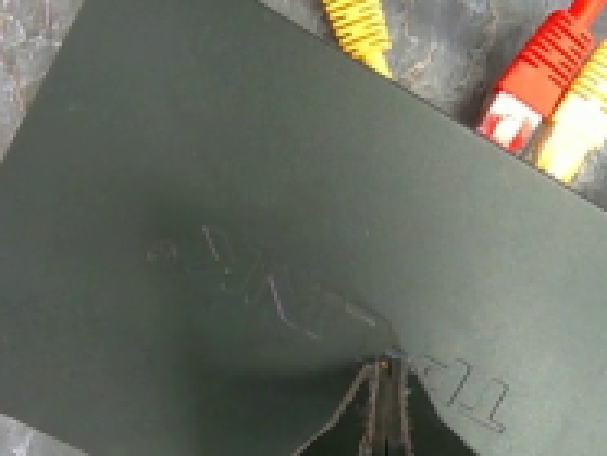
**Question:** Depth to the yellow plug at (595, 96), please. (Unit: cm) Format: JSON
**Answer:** {"result_cm": 15.2}

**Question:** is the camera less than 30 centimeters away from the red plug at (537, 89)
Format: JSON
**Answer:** {"result": true}

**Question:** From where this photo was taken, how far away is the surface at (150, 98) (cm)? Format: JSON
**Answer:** {"result_cm": 14.8}

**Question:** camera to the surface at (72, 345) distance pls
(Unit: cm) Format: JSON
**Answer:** {"result_cm": 14.9}

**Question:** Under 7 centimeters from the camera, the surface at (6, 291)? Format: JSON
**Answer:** {"result": false}

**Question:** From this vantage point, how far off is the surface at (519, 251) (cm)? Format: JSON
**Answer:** {"result_cm": 14.8}

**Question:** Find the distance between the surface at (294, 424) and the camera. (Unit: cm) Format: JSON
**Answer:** {"result_cm": 15.0}

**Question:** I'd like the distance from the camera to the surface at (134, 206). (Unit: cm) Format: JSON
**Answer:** {"result_cm": 14.8}

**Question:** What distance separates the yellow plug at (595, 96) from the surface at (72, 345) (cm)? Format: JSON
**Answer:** {"result_cm": 12.3}

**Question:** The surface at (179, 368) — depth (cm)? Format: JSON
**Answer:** {"result_cm": 14.9}

